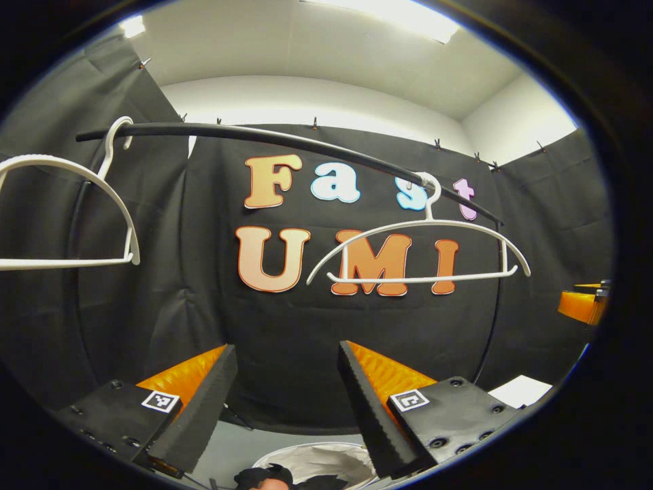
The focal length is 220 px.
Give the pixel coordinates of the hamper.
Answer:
[322, 457]

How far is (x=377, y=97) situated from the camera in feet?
5.36

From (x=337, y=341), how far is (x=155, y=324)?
78.2 cm

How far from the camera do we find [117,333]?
411mm

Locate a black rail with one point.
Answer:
[288, 139]

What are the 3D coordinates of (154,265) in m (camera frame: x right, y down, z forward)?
(-0.685, 0.096, 0.674)

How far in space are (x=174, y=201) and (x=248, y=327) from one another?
2.445 ft

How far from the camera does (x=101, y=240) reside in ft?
1.26

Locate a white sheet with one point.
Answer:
(522, 391)

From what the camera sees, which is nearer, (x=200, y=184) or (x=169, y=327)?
(x=169, y=327)

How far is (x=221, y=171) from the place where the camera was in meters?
0.93

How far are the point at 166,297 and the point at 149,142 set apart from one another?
76.1 cm

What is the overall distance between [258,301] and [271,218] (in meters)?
0.43

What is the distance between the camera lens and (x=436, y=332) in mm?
873

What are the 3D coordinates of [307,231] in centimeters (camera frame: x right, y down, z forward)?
(-8.3, -6.9, 94.4)

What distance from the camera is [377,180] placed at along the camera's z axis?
1.02 metres

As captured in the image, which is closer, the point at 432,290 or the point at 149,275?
the point at 149,275

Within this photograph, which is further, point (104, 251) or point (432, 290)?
point (432, 290)

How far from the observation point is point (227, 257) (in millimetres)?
909

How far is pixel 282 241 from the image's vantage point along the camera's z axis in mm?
930
